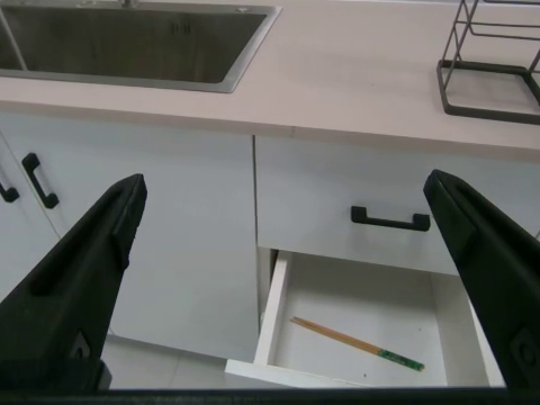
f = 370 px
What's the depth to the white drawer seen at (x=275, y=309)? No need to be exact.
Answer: 0.56 m.
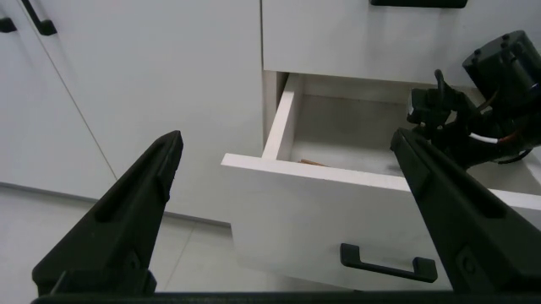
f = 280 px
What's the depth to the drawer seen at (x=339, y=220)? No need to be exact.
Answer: 0.30 m.
